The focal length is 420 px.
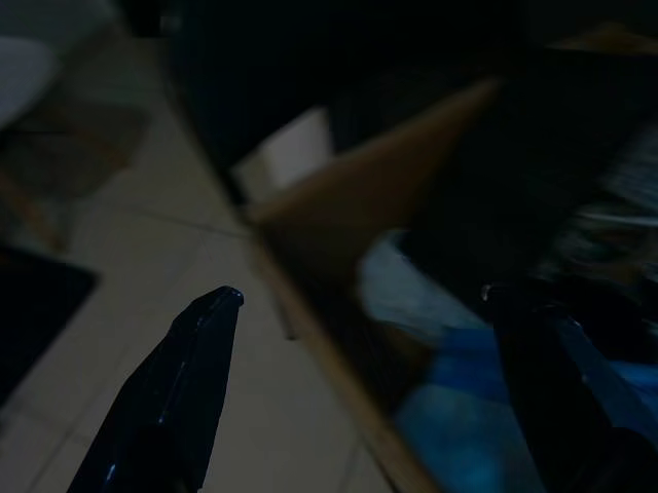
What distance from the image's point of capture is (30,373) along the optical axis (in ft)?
3.200

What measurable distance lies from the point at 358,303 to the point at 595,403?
1.355ft

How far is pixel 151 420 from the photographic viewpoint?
0.212ft

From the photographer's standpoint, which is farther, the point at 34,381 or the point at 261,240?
the point at 34,381

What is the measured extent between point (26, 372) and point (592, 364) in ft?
3.984

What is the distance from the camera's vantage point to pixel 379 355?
17.18 inches

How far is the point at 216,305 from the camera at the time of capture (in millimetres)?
92

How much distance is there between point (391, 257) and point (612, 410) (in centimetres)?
37.9

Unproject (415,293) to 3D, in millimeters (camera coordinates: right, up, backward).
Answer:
(84, -48, -422)

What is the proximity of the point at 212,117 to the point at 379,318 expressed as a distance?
10.28 inches

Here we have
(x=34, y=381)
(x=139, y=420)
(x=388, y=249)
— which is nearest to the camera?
(x=139, y=420)

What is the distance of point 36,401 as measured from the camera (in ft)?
3.053

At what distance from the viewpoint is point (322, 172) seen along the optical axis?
37.1 cm

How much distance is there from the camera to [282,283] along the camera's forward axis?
0.310 meters

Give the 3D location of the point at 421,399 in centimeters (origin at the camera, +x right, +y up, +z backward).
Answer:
(7.9, -13.7, -37.2)

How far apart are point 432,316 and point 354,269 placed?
106mm

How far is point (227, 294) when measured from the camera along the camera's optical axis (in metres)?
0.101

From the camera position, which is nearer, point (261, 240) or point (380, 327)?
point (261, 240)

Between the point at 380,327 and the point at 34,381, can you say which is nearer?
the point at 380,327

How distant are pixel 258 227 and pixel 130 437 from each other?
0.297m

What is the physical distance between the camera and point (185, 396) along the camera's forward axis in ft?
0.234

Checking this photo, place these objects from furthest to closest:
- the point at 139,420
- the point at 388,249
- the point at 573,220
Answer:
the point at 388,249 → the point at 573,220 → the point at 139,420

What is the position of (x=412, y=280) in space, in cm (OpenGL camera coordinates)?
(8.1, -3.6, -42.5)
